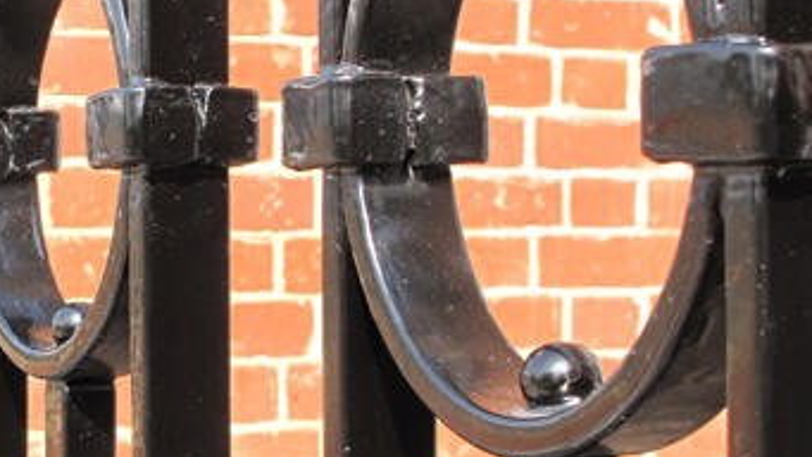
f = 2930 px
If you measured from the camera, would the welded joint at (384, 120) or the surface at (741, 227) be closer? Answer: The surface at (741, 227).
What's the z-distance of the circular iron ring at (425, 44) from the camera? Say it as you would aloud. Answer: Fifty-three centimetres.
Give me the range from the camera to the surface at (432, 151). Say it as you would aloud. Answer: Fifty-three centimetres.
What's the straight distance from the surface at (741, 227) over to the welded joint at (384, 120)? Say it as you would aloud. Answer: Nine centimetres.
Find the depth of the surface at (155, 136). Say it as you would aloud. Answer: Fifty-eight centimetres.
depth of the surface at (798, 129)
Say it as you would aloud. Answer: Forty-four centimetres.
